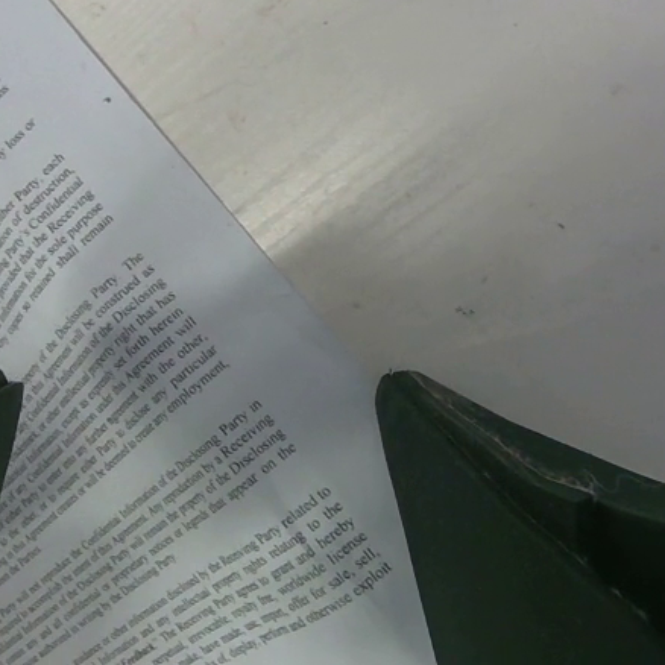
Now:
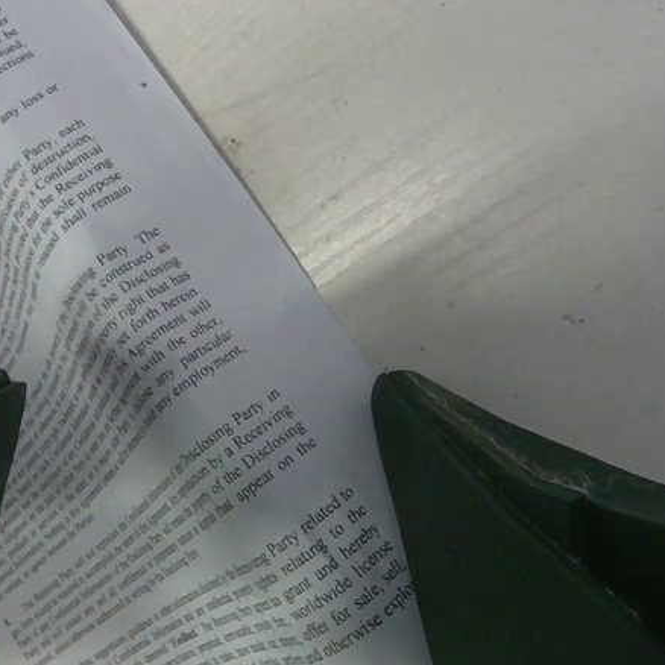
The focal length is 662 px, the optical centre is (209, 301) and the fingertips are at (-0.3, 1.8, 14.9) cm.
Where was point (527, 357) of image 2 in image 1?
[438, 349]
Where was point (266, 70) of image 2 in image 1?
[172, 91]
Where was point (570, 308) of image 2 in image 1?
[461, 301]
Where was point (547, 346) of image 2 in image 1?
[452, 338]
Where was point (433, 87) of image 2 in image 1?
[320, 102]
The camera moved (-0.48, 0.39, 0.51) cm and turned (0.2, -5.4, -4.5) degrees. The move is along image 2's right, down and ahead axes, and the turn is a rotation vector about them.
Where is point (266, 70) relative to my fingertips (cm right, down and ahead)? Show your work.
Match in image 1: (172, 91)
Lens distortion: small
With the camera's turn undone = (172, 91) rotated by (-0.2, 5.4, 4.5) degrees = (251, 94)
Shift in y = 94 - 70 = 24 px
Pixels from centre = 94 - 301 = -207 px
Depth = (focal length * move down - pixels from centre * move ahead) / shift = (662 * 0.39 - (-207) * 0.51) / 24 = (258.18 - (-105.57)) / 24 = 363.75 / 24 = 15.2 cm
Right of the camera = (x - centre x) * depth / focal length = (266 - 209) * 15.2 / 662 = 1.3 cm
Down from the camera = (y - centre y) * depth / focal length = (70 - 301) * 15.2 / 662 = -5.3 cm
From the fingertips = (right, down, depth) - fingertips = (1.3, -5.3, 15.2) - (-0.3, 1.8, 14.9) = (1.6, -7.1, 0.3) cm
Would closing now pinch that exact spot? no
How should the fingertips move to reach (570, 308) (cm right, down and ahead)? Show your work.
Match in image 1: (461, 301)
Lens distortion: small
With the camera's turn undone = (461, 301) rotated by (-0.2, 5.4, 4.5) degrees = (534, 326)
Shift in x = 534 - 570 = -36 px
Pixels from centre = 534 - 209 = 325 px
Depth = (focal length * move right - pixels from centre * move ahead) / shift = (662 * (-0.48) - 325 * 0.51) / (-36) = (-317.76 - 165.75) / (-36) = -483.51 / (-36) = 13.4 cm
Right of the camera = (x - centre x) * depth / focal length = (570 - 209) * 13.4 / 662 = 7.3 cm
Down from the camera = (y - centre y) * depth / focal length = (308 - 301) * 13.4 / 662 = 0.1 cm
From the fingertips = (right, down, depth) - fingertips = (7.3, 0.1, 13.4) - (-0.3, 1.8, 14.9) = (7.6, -1.7, -1.5) cm
Would closing now pinch that exact spot? no
